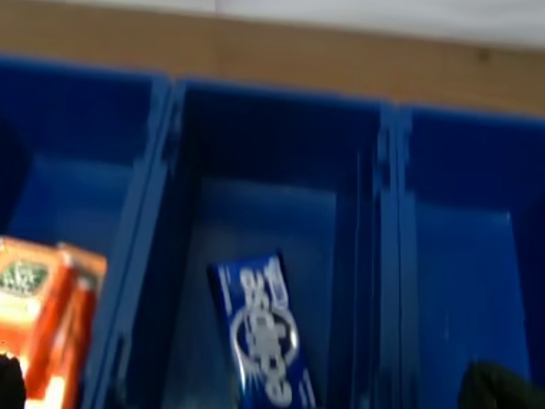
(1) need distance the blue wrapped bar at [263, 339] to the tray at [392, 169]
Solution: 9.5 centimeters.
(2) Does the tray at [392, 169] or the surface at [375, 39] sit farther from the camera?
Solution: The surface at [375, 39].
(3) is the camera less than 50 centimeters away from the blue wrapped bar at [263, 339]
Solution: Yes.
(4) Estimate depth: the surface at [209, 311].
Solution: 24.0 centimeters.
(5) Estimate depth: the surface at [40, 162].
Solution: 26.8 centimeters.
